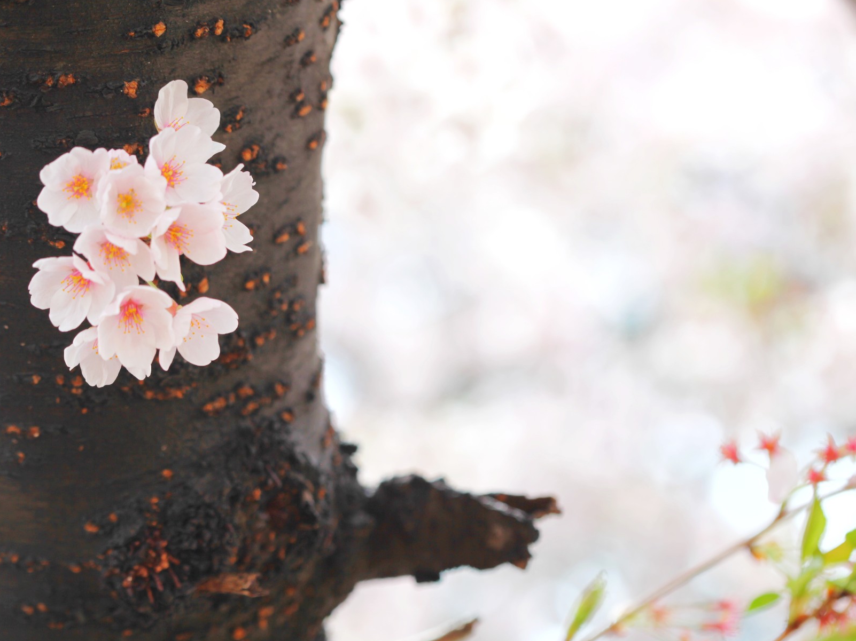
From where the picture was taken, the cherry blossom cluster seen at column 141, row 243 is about 37.9 cm away.
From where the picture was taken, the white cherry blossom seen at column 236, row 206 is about 42.3 cm away.
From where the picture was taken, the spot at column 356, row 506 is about 61.4 cm away.
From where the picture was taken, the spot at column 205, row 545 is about 51.0 cm away.
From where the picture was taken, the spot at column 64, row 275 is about 40.1 cm away.
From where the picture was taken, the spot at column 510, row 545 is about 60.4 cm away.
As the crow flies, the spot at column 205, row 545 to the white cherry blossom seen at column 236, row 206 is 17.9 cm.
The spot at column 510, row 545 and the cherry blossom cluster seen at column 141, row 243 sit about 32.6 cm from each other.
